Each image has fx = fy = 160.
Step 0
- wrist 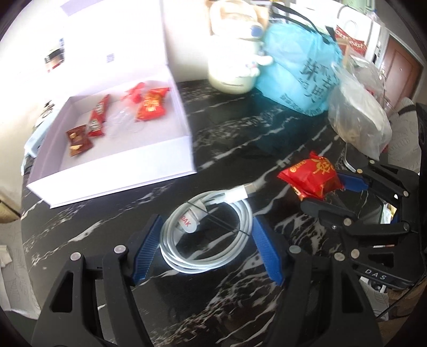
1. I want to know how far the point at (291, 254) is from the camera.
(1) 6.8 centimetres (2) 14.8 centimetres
(1) 6.8 centimetres
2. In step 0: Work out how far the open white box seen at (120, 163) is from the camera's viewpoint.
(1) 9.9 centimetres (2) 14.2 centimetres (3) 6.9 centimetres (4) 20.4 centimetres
(2) 14.2 centimetres
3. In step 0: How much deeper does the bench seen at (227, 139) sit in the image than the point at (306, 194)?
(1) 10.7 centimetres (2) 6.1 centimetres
(1) 10.7 centimetres
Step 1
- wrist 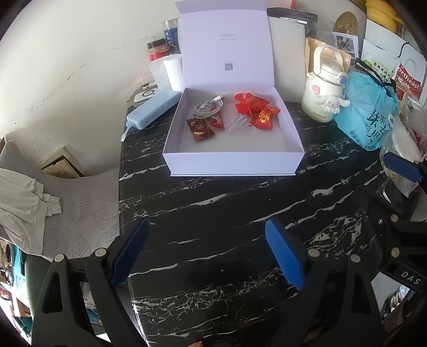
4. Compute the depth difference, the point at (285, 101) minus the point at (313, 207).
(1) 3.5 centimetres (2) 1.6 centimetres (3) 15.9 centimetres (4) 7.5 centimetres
(3) 15.9 centimetres
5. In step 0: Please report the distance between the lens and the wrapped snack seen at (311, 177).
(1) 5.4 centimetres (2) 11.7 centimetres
(2) 11.7 centimetres
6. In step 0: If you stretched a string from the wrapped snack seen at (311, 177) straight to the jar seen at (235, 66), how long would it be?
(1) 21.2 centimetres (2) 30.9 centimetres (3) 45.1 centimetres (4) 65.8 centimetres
(1) 21.2 centimetres
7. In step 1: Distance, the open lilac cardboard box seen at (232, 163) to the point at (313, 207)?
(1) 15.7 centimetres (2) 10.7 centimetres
(1) 15.7 centimetres
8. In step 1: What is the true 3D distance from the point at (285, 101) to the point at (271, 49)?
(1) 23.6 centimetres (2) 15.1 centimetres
(2) 15.1 centimetres
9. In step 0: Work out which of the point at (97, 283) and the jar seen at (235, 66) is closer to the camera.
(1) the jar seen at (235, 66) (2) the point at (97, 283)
(2) the point at (97, 283)
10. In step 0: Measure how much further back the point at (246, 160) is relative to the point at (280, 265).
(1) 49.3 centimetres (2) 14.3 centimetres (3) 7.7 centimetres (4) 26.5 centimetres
(2) 14.3 centimetres
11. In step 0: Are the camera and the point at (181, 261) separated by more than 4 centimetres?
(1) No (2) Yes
(2) Yes
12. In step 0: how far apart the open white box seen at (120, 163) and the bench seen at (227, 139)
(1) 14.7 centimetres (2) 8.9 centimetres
(1) 14.7 centimetres
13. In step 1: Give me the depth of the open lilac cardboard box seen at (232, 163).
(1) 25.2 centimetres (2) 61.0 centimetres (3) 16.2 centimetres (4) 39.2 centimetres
(1) 25.2 centimetres
